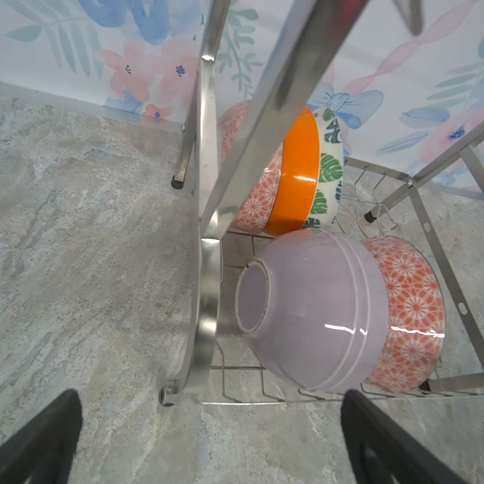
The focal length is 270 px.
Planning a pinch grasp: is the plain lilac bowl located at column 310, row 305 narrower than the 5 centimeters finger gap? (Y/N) N
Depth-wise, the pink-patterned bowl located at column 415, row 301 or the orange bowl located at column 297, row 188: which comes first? That would be the pink-patterned bowl.
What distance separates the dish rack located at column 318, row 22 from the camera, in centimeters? Roughly 6.1 centimeters from the viewpoint.
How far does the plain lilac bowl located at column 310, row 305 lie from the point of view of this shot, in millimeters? I'd say 161 millimeters.
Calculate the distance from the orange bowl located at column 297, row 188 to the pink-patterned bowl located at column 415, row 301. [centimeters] The distance is about 10.8 centimeters.
